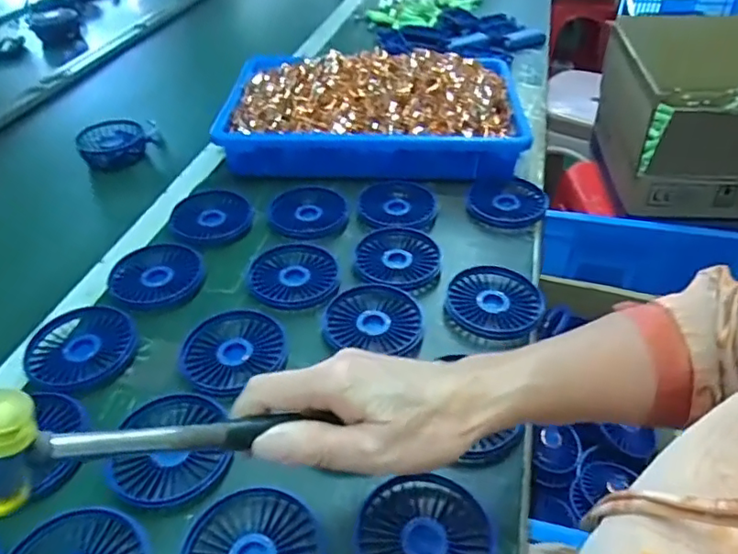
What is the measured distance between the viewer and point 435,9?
109.7 cm

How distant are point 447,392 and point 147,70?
4.874 feet

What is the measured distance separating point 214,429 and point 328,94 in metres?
0.502

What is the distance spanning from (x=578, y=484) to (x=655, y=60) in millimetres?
795

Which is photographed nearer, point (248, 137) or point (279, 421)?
point (279, 421)

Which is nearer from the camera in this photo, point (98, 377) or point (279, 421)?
point (279, 421)

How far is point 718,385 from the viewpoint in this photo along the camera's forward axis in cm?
32.7

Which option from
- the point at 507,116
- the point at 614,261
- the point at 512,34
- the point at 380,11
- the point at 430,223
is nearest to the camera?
the point at 430,223

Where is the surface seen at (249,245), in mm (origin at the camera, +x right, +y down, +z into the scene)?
(-124, -33, 588)

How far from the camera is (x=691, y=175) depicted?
0.878 m

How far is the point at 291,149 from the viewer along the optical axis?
640 mm

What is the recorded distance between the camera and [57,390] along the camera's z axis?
434 millimetres

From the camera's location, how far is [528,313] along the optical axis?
503 mm

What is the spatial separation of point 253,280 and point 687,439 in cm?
38.3

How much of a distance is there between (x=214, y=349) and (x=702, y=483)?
1.176 ft

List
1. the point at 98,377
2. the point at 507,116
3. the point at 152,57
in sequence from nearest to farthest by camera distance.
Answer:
the point at 98,377, the point at 507,116, the point at 152,57

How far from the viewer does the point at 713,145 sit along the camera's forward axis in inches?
32.64

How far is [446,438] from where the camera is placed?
288 mm

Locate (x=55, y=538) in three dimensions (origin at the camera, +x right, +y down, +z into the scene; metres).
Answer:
(-0.197, 0.164, 0.353)

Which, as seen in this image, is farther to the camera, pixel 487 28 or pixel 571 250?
pixel 487 28

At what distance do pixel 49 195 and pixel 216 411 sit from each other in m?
0.897

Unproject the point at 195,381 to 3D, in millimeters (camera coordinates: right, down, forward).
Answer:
(-137, 82, 445)

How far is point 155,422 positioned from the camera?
0.431 meters
